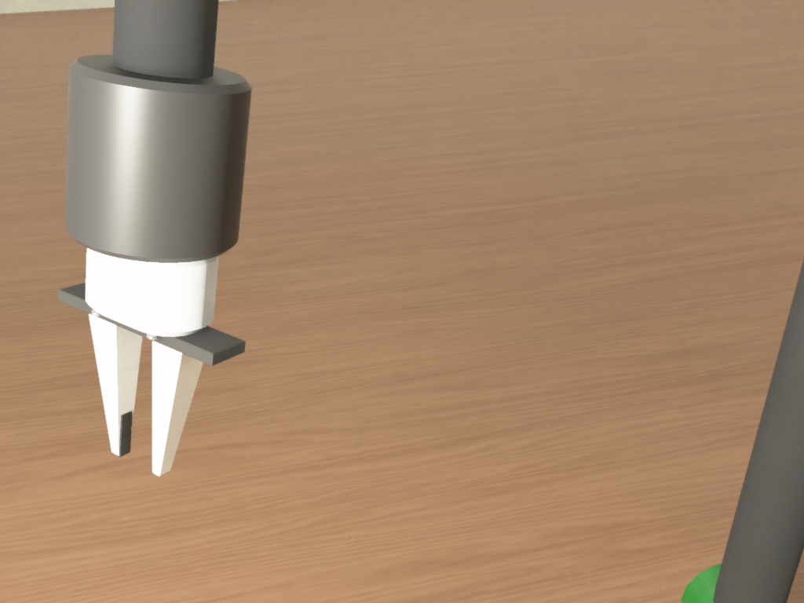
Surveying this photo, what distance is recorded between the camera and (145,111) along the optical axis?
1.175 feet

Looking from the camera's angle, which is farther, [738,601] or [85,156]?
[738,601]

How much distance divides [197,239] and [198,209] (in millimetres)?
13

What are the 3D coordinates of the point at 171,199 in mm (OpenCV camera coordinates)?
(-92, -41, 373)

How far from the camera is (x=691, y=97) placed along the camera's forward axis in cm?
206.1

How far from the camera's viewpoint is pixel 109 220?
14.74 inches

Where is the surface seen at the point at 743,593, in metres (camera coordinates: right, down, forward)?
(0.202, 0.173, 0.551)

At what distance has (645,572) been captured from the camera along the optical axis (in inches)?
30.20

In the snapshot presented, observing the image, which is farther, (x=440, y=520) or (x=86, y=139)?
(x=440, y=520)

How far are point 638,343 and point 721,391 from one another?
12.4cm

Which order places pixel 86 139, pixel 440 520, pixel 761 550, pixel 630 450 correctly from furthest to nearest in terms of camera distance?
pixel 630 450, pixel 440 520, pixel 761 550, pixel 86 139

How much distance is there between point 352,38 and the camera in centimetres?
265.9

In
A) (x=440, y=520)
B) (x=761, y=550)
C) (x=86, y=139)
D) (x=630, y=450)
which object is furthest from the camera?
(x=630, y=450)

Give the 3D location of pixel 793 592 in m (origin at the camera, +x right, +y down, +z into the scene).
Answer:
(0.313, 0.233, 0.746)

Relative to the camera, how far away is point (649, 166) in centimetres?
166.1

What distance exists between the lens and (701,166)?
1.65 m

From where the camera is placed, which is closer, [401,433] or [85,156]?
[85,156]

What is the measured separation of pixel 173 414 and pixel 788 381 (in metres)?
0.32

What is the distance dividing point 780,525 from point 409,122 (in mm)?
1495

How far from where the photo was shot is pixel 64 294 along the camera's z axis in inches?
17.18

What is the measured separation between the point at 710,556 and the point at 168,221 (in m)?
0.59

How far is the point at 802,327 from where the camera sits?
1.571ft

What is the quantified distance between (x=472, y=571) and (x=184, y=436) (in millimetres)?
339
